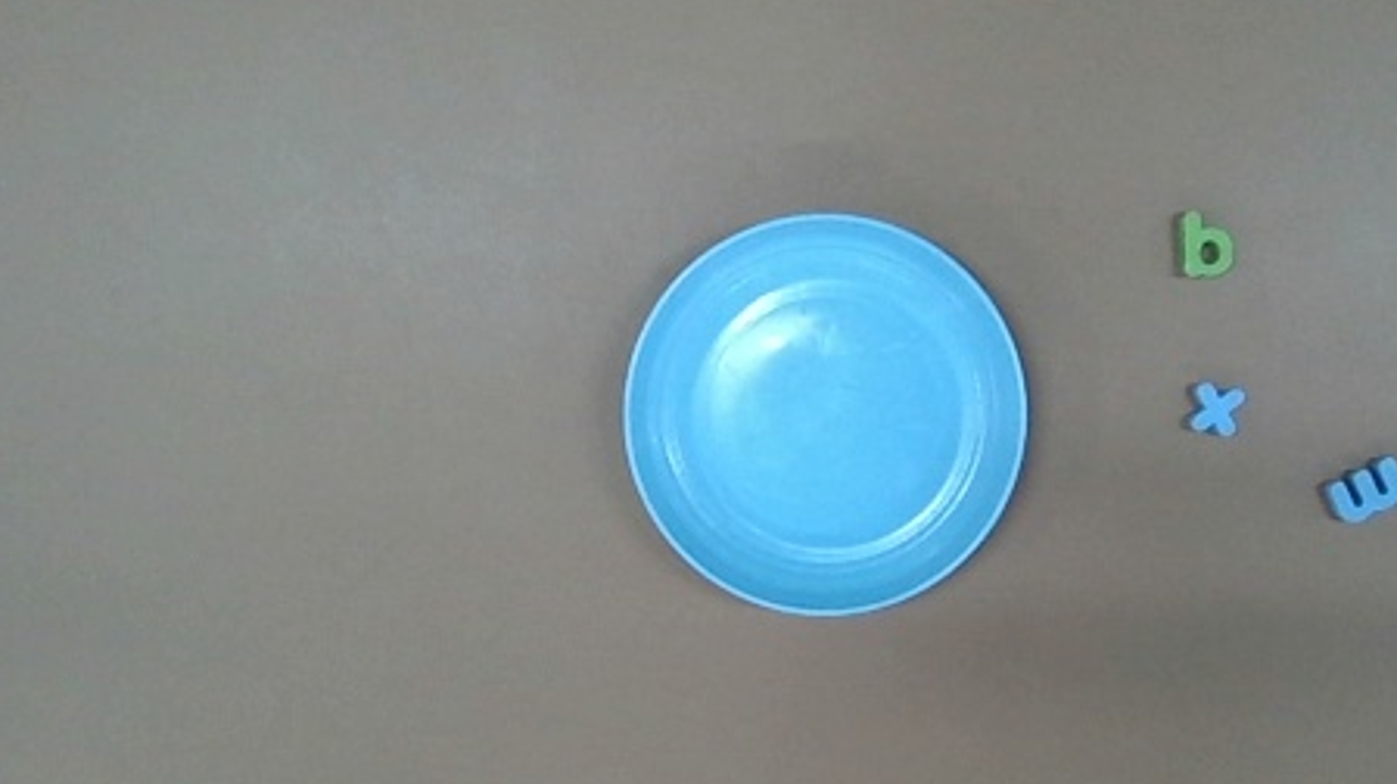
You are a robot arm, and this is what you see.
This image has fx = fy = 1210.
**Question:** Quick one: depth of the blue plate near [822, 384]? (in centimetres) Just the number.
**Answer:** 61.6

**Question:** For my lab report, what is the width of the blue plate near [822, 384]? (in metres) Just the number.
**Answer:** 0.198

